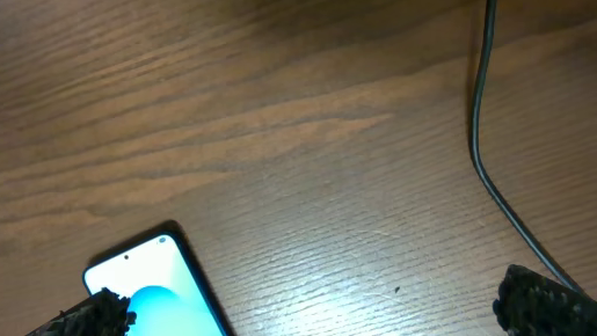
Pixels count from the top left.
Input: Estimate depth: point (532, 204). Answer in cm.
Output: 22.5 centimeters.
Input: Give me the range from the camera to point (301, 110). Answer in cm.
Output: Looks like 23.4 centimeters.
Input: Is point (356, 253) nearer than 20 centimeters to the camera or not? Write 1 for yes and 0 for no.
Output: 0
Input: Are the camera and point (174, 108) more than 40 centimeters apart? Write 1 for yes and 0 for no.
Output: 0
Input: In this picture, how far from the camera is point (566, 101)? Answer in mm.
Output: It's roughly 220 millimeters from the lens.
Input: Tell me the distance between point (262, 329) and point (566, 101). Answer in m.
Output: Approximately 0.234 meters.
